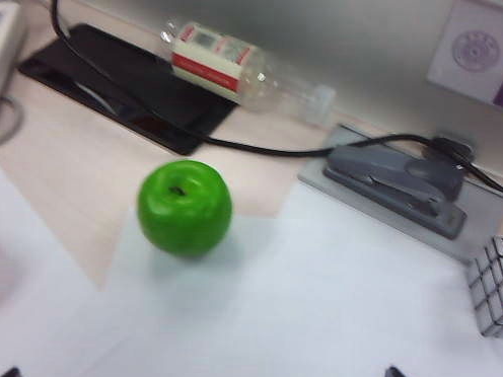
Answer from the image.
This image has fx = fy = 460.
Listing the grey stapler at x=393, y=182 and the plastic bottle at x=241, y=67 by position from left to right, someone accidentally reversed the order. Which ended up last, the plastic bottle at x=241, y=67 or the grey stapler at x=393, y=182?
the plastic bottle

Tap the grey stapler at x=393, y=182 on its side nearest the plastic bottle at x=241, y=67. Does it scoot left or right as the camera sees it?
right

